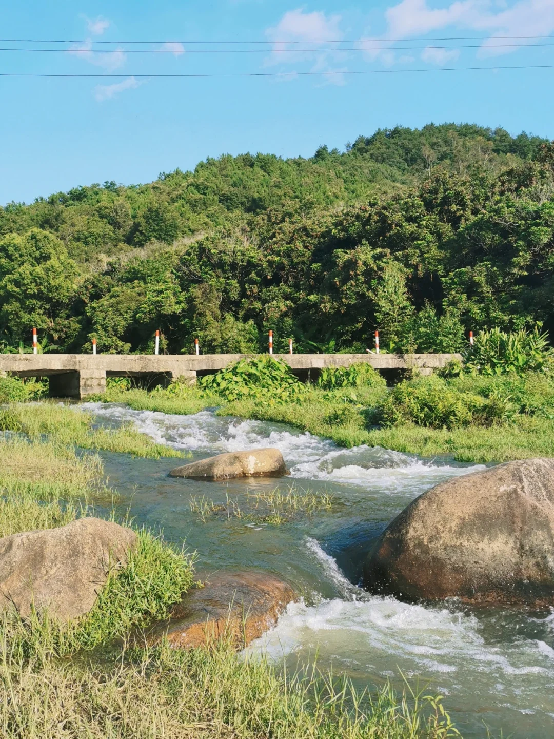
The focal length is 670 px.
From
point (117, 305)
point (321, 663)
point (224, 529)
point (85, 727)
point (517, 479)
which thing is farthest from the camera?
point (117, 305)

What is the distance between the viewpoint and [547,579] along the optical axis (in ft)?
16.2

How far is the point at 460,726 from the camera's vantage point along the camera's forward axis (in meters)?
3.40

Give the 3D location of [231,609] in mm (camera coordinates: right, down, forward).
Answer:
(-302, 1595, 4457)

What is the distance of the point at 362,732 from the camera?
9.98 feet

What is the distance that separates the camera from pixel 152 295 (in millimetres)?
27484

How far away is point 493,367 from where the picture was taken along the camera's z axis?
52.2ft

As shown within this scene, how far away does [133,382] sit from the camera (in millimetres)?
18906

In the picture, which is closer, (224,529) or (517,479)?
(517,479)

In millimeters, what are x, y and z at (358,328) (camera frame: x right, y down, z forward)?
(2900, -1463, 23750)

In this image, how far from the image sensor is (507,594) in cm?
496

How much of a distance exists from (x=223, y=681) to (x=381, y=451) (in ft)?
24.2

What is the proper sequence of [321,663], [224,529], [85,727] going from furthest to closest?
[224,529] → [321,663] → [85,727]

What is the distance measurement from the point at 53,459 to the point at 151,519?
280 centimetres

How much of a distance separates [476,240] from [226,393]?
37.8ft

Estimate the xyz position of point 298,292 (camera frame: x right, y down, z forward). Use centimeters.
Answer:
(84, -303, 2645)

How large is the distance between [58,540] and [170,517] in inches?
93.4

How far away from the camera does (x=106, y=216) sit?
155 ft

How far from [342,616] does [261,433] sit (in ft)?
25.3

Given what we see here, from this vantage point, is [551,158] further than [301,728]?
Yes

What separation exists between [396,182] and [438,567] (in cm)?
4674

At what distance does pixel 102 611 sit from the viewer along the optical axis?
14.0ft

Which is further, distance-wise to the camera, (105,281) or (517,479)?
(105,281)
